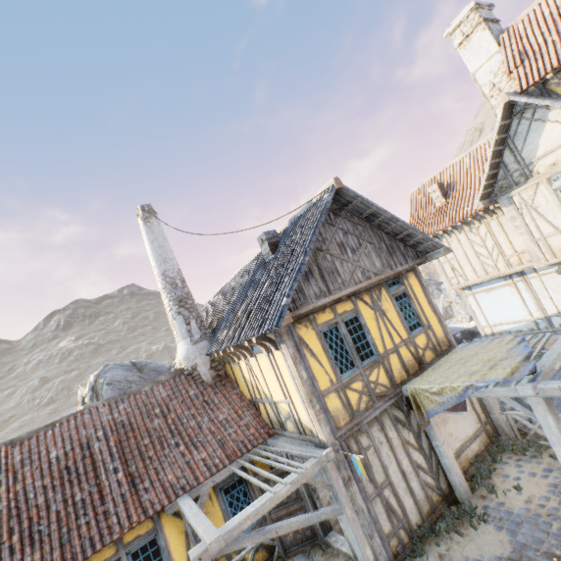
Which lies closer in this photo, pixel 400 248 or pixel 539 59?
pixel 400 248

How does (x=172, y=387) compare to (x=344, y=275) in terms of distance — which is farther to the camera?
(x=172, y=387)

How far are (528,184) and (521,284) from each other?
196 inches

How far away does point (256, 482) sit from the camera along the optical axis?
6.88m

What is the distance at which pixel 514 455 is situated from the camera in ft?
29.8

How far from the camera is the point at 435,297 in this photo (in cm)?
4930

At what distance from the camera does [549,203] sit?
11.4 meters

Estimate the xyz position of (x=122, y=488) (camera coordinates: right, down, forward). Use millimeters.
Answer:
(-3943, 5163, 7654)

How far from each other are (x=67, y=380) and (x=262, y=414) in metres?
69.5

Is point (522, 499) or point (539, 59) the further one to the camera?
point (539, 59)

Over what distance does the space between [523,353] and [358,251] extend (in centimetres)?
450

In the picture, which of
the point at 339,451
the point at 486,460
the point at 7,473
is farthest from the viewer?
the point at 486,460

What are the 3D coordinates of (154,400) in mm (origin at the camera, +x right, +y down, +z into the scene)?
(-4055, 3841, 9908)

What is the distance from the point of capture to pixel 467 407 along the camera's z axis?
9.76 m

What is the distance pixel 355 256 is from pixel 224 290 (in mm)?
8239

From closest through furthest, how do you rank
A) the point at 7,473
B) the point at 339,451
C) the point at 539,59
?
the point at 339,451 → the point at 7,473 → the point at 539,59

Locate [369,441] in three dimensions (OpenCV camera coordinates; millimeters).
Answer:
(2132, 3909, 7739)

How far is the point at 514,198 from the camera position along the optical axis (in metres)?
12.2

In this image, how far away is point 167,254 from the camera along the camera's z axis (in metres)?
11.7

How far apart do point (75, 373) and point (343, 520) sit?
76341mm

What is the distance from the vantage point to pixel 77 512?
23.9ft

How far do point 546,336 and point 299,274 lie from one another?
6398 mm

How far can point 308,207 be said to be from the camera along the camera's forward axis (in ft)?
31.9
